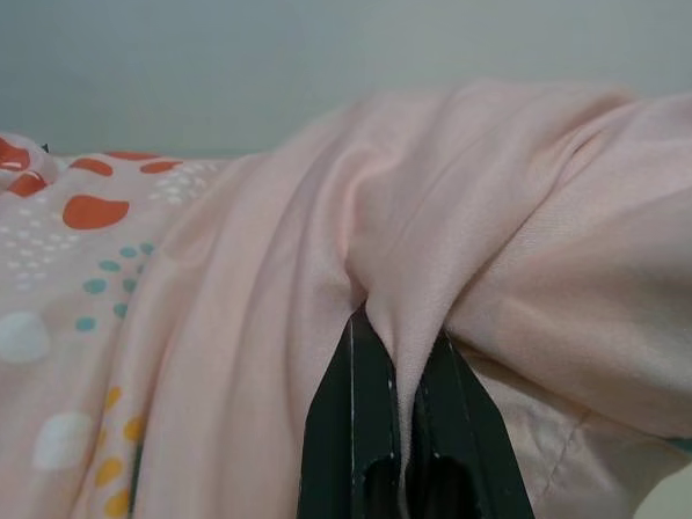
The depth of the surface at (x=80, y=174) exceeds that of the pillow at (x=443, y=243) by 4.6 in.
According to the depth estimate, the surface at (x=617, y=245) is 3.3 in from the camera.
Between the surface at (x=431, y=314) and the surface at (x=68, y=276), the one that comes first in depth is the surface at (x=431, y=314).
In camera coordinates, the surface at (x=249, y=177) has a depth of 6.2 in.
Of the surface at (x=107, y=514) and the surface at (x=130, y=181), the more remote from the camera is the surface at (x=130, y=181).
